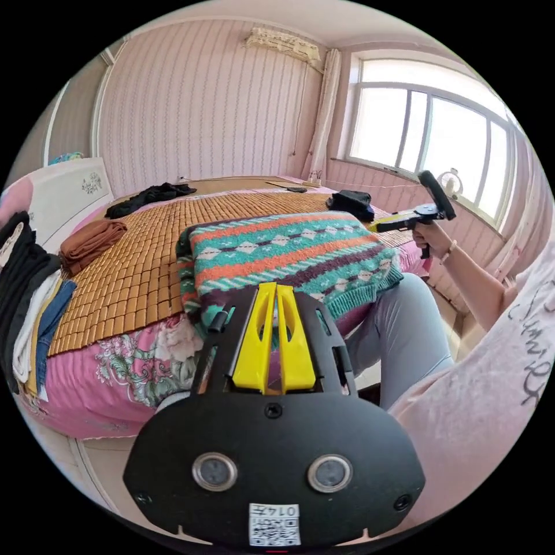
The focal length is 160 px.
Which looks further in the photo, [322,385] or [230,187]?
[230,187]

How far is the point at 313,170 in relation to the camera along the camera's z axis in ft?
7.09

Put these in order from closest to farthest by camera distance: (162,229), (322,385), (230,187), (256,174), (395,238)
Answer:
1. (322,385)
2. (162,229)
3. (395,238)
4. (230,187)
5. (256,174)

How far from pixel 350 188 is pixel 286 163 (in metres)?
1.08

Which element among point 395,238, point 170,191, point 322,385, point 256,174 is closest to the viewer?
point 322,385

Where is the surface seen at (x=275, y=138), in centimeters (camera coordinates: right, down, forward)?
(-5.4, -213.4, 183.9)

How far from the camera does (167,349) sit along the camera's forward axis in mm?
230

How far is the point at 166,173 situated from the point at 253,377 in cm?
247.4

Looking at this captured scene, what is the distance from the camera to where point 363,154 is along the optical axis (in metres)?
1.79

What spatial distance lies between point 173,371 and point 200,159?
2.37 meters

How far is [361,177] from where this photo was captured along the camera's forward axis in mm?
1833

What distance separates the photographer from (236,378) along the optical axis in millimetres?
61

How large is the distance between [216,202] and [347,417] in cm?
106.8

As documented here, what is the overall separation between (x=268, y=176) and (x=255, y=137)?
0.62 meters

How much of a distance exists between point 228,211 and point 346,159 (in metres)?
2.44

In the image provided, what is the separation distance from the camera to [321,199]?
1185mm

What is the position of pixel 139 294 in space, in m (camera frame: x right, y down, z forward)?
(-0.327, 0.027, 0.295)

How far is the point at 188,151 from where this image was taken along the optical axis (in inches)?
57.04

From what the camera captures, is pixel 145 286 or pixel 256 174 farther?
pixel 256 174

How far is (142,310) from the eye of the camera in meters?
0.27

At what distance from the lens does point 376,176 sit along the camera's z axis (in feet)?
5.41

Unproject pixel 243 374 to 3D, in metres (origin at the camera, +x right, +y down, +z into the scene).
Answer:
(-0.015, 0.040, 0.063)

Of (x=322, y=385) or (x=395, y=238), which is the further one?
(x=395, y=238)
